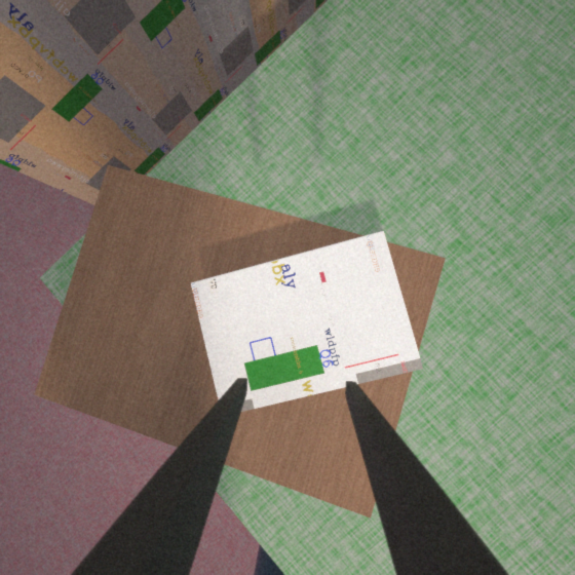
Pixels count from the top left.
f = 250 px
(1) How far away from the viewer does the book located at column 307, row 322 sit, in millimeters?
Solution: It's 224mm away.
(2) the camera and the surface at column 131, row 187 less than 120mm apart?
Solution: No.
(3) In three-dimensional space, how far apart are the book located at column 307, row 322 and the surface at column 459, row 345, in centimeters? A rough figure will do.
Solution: Close to 15cm.
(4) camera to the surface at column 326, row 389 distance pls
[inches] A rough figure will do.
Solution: Maybe 9in.
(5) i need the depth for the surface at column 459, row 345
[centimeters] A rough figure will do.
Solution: Around 25cm.
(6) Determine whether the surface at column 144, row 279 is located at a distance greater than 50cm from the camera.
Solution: No.
